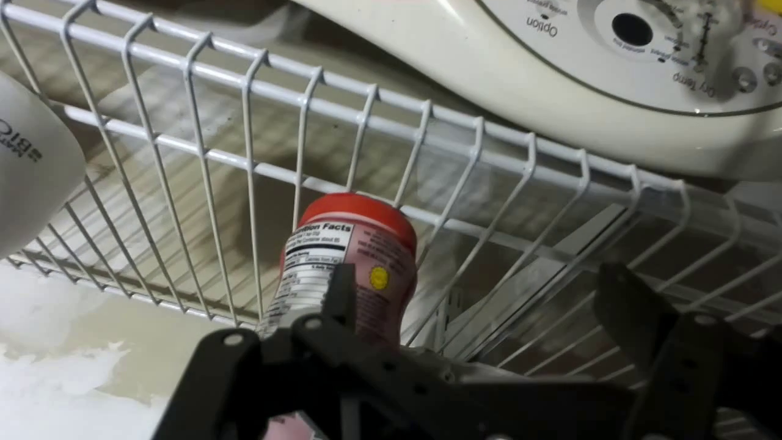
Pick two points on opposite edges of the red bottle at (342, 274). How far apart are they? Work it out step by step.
Real span ~ 6.5 cm
Edge pixels: (281, 257), (411, 295)
Apparent span = sqrt((411 - 281)**2 + (295 - 257)**2) = 135 px
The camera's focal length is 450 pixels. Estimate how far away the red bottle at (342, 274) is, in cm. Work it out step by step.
Depth = focal length * real span / apparent span = 450 * 6.5 / 135 = 21.7 cm
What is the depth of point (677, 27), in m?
0.355
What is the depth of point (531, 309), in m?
0.301
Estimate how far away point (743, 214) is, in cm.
21.0
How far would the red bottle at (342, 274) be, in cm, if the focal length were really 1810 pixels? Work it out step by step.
Depth = focal length * real span / apparent span = 1810 * 6.5 / 135 = 87.1 cm
